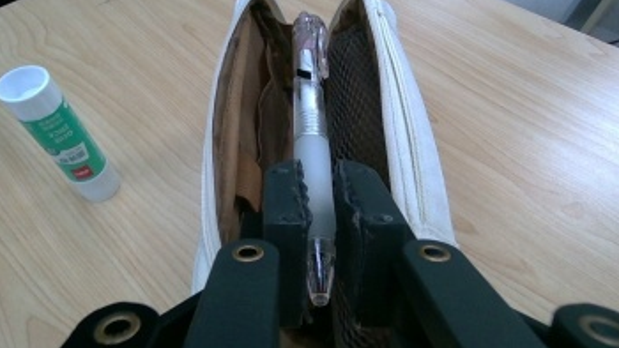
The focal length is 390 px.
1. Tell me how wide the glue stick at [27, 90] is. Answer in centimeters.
2.3
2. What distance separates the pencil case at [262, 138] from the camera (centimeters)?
18.3
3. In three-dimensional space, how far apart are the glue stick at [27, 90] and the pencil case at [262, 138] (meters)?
0.115
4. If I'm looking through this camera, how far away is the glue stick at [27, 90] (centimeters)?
18.3
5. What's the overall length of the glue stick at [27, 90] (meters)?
0.094
